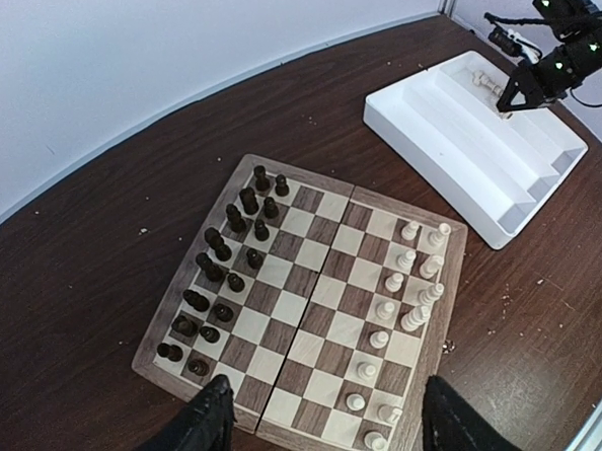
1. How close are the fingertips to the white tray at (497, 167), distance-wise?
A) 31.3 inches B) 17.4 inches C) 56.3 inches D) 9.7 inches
B
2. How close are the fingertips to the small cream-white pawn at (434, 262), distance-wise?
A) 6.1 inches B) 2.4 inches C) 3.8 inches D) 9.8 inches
D
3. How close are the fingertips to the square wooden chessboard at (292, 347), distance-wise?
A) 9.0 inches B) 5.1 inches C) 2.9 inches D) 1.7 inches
A
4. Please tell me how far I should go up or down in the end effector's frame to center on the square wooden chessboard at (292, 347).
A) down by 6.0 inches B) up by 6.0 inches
A
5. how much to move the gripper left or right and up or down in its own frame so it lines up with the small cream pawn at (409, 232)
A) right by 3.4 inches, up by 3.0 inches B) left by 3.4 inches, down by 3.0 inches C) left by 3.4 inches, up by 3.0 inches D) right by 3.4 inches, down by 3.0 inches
D
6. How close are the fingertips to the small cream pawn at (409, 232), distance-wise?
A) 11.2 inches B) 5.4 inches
A
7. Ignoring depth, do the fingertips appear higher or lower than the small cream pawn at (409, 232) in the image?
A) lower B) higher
A
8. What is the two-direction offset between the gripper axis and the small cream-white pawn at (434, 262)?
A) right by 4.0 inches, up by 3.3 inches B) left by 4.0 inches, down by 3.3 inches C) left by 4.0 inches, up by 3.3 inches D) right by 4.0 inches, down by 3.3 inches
D
